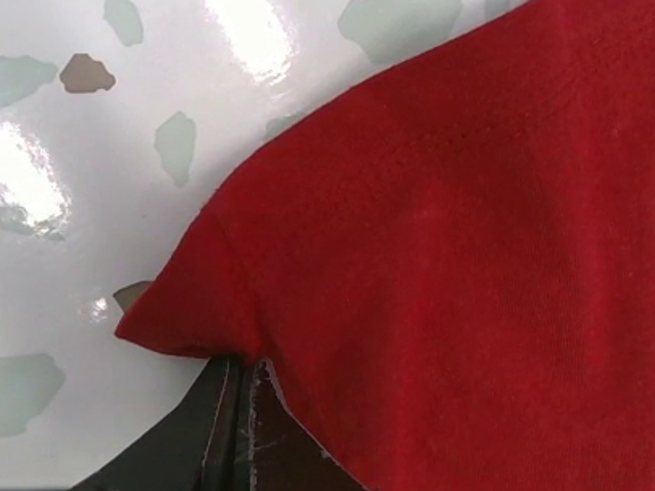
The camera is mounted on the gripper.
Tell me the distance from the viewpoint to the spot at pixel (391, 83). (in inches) 5.7
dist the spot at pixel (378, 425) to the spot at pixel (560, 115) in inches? 3.4
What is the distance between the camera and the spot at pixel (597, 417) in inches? 6.6
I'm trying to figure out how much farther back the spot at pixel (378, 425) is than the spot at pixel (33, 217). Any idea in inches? 0.8
